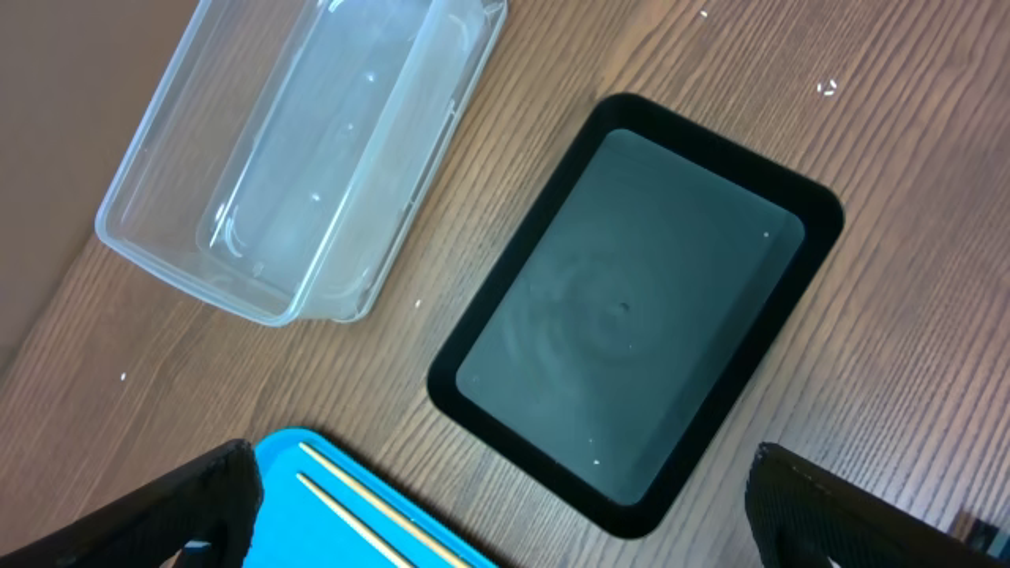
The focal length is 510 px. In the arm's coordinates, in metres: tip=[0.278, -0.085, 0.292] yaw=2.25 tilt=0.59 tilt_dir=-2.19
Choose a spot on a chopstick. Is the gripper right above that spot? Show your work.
Chopstick: at (426, 541)
Going straight down, the gripper lands at: (573, 381)
Error right in the image ~ -0.112 m
Error up in the image ~ -0.121 m
Image right, in the arm's axes = (cos(yaw), sin(yaw)) = (cos(2.25), sin(2.25)) = (-0.628, 0.778)
Image up, in the arm's axes = (-sin(yaw), cos(yaw)) = (-0.778, -0.628)
Move = error right * image right + error up * image up = -0.112 * (-0.628, 0.778) + (-0.121) * (-0.778, -0.628) = (0.164, -0.011) m
Target = tip + move = (0.278, -0.085) + (0.164, -0.011) = (0.442, -0.096) m
Distance to move = sqrt(0.164**2 + (-0.011)**2) = 0.164 m
Lined up (within 0.02 m)? 0.164 >= 0.02, so no
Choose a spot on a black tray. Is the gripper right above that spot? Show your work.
Black tray: at (654, 275)
Going straight down, the gripper lands at: (573, 381)
Error right in the image ~ 0.060 m
Error up in the image ~ 0.080 m
Image right, in the arm's axes = (cos(yaw), sin(yaw)) = (cos(2.25), sin(2.25)) = (-0.628, 0.778)
Image up, in the arm's axes = (-sin(yaw), cos(yaw)) = (-0.778, -0.628)
Move = error right * image right + error up * image up = 0.060 * (-0.628, 0.778) + 0.080 * (-0.778, -0.628) = (-0.100, -0.004) m
Target = tip + move = (0.278, -0.085) + (-0.100, -0.004) = (0.178, -0.089) m
Distance to move = sqrt((-0.100)**2 + (-0.004)**2) = 0.100 m
Lined up (within 0.02 m)? 0.100 >= 0.02, so no
